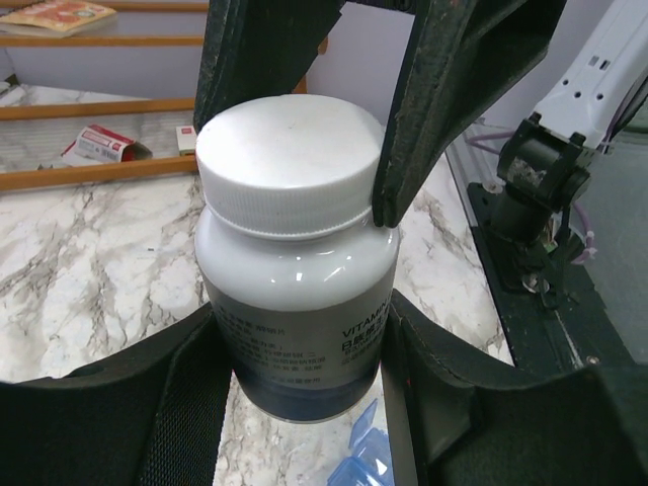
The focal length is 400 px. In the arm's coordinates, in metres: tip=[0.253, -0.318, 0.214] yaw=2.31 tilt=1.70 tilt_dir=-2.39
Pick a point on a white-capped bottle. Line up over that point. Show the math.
White-capped bottle: at (294, 293)
Spot straight below the gripper: (291, 477)
Offset right in the image ≈ -0.005 m
Offset up in the image ≈ -0.044 m (as if seen from straight overhead; perspective puts the point's pixel above the landing spot)
Image right, in the arm's axes = (cos(yaw), sin(yaw)) = (cos(2.31), sin(2.31)) = (-0.674, 0.739)
Image up, in the arm's axes = (-sin(yaw), cos(yaw)) = (-0.739, -0.674)
Move = offset right × image right + offset up × image up = -0.005 × (-0.674, 0.739) + (-0.044) × (-0.739, -0.674) = (0.036, 0.026) m
Target = tip + move = (0.253, -0.318) + (0.036, 0.026) = (0.289, -0.292) m
Distance to move = √(0.036² + 0.026²) = 0.044 m
Lined up before moving (within 0.02 m)? 0.044 ≥ 0.02, so no
